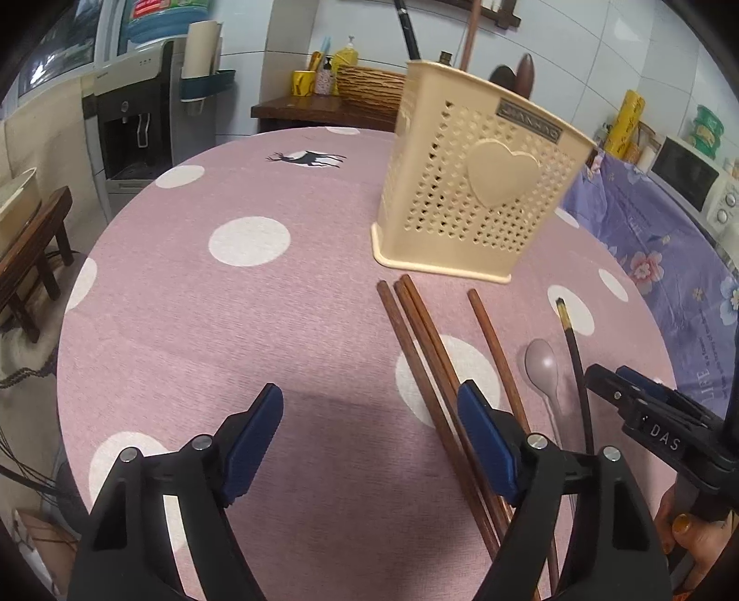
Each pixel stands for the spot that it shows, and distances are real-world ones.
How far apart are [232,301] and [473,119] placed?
7.46 inches

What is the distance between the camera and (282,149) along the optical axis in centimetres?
36.4

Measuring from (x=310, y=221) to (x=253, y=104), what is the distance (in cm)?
75.8

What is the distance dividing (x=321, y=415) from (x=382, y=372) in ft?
0.144

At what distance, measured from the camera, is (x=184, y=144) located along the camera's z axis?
0.587 metres

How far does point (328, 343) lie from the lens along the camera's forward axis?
0.167m

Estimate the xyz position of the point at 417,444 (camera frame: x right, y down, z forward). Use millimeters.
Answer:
(25, 71, 136)

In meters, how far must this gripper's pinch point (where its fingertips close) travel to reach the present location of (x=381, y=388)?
0.027

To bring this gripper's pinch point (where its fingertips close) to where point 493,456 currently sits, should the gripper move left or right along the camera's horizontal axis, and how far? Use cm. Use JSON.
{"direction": "right", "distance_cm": 3.9}

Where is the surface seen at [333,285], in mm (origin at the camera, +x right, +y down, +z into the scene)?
(-26, -18, 199)

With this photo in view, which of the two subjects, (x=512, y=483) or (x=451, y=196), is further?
(x=451, y=196)

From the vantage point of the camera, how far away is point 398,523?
107 mm

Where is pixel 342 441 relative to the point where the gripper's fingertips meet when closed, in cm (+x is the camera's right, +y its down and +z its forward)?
(-1.4, 3.0, 0.1)

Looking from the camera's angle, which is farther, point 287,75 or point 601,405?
point 287,75

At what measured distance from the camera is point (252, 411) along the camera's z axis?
0.088 metres

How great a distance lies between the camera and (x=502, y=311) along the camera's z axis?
0.217 metres

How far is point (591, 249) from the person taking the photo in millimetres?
380

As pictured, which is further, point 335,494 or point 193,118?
point 193,118

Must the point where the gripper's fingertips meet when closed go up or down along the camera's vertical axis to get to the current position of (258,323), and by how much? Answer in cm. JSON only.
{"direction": "up", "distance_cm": 2.7}

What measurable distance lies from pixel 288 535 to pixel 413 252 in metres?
0.202

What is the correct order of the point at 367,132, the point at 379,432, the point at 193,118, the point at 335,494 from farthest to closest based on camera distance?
the point at 193,118 > the point at 367,132 > the point at 379,432 > the point at 335,494

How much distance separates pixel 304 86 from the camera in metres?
0.773

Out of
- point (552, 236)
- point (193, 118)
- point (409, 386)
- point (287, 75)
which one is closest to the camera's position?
point (409, 386)

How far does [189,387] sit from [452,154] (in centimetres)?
20.5

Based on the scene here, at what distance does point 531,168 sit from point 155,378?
271 millimetres

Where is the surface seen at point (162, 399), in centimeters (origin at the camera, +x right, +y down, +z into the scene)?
(-11.4, 4.9, 11.9)

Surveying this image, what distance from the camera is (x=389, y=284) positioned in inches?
8.30
